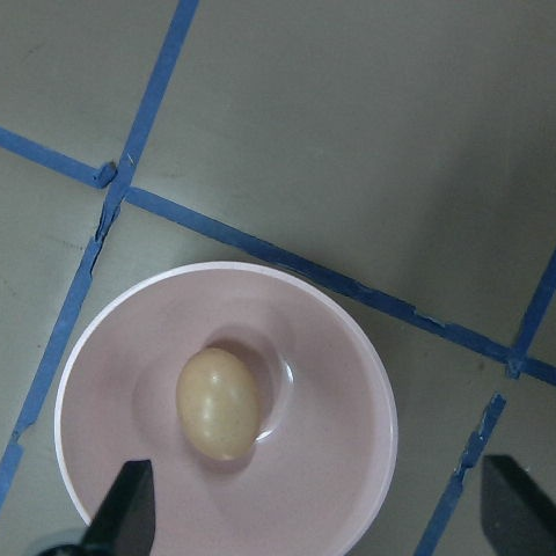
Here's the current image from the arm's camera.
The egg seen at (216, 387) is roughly 0.04 m across.
